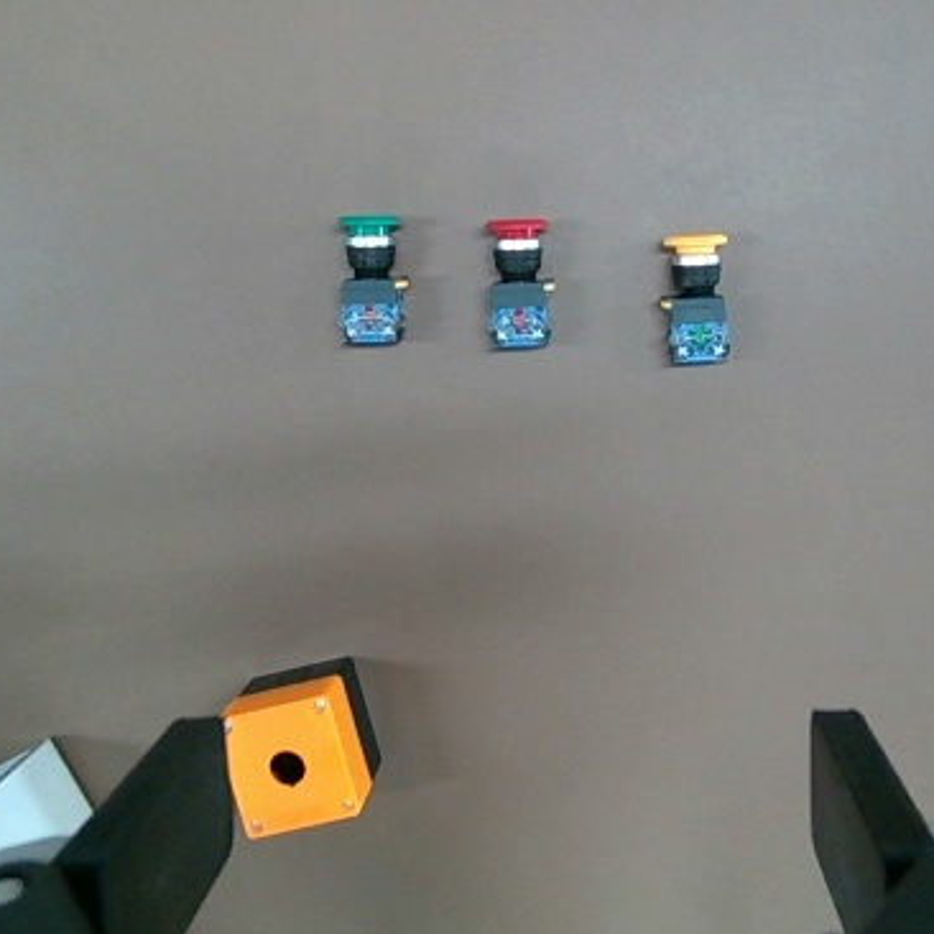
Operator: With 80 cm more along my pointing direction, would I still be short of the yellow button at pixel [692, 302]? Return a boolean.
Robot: false
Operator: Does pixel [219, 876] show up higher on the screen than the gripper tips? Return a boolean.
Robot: false
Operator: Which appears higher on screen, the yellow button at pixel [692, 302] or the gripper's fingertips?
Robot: the yellow button at pixel [692, 302]
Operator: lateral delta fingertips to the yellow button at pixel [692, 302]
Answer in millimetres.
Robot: right 79 mm
